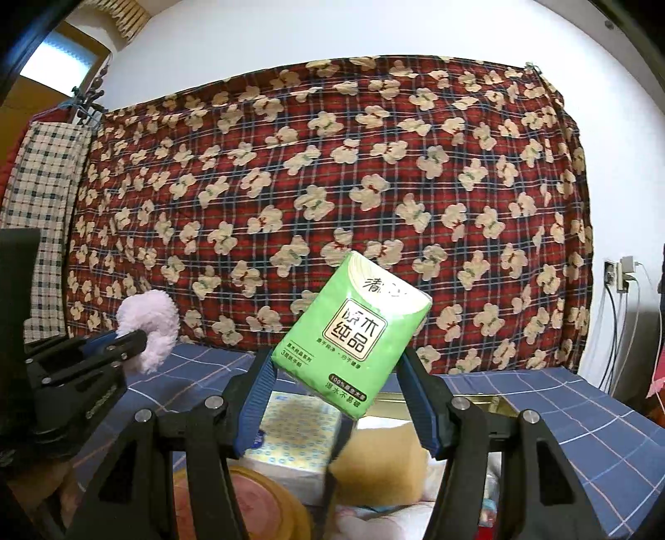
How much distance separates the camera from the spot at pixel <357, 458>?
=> 15.2 centimetres
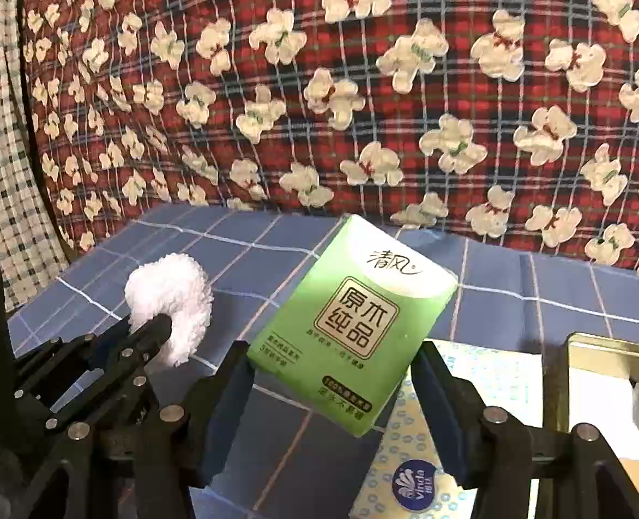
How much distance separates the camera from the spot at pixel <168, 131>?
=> 47.1 centimetres
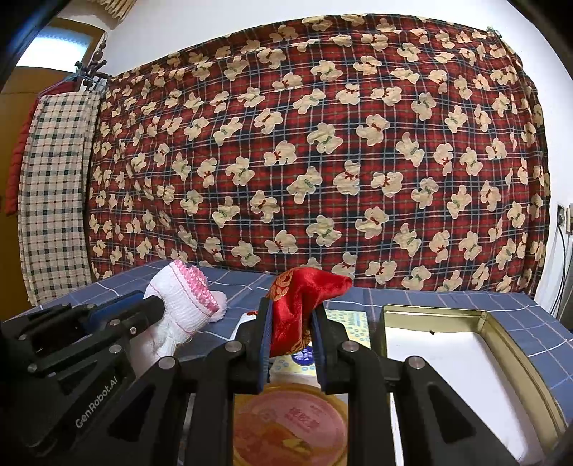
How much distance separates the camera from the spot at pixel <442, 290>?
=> 45.6 centimetres
